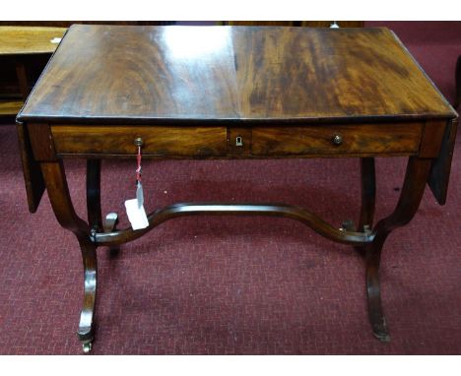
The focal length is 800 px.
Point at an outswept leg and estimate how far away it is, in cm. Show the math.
Pixel: (83, 239)
Edge pixels: (55, 162), (89, 349)
Size in the image = √((89 - 55)² + (349 - 162)²) = 190 px
Real size ≈ 48.3 cm
Depth = focal length · real size / size in the image = 800 · 48.3 / 190 = 203.4 cm
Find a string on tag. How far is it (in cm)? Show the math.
Pixel: (139, 166)
Edge pixels: (137, 185), (139, 146)
Size in the image = √((139 - 137)² + (185 - 146)²) = 39 px
Real size ≈ 9.2 cm
Depth = focal length · real size / size in the image = 800 · 9.2 / 39 = 188.7 cm
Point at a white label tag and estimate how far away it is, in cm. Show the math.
Pixel: (136, 215)
Edge pixels: (129, 200), (143, 227)
Size in the image = √((143 - 129)² + (227 - 200)²) = 30 px
Real size ≈ 7.4 cm
Depth = focal length · real size / size in the image = 800 · 7.4 / 30 = 197.3 cm
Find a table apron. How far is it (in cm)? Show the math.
Pixel: (239, 140)
Edge pixels: (53, 140), (420, 140)
Size in the image = 420 - 53 = 367 px
Real size ≈ 82.6 cm
Depth = focal length · real size / size in the image = 800 · 82.6 / 367 = 180.1 cm
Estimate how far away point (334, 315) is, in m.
2.289
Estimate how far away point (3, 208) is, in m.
2.689
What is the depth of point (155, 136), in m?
1.798
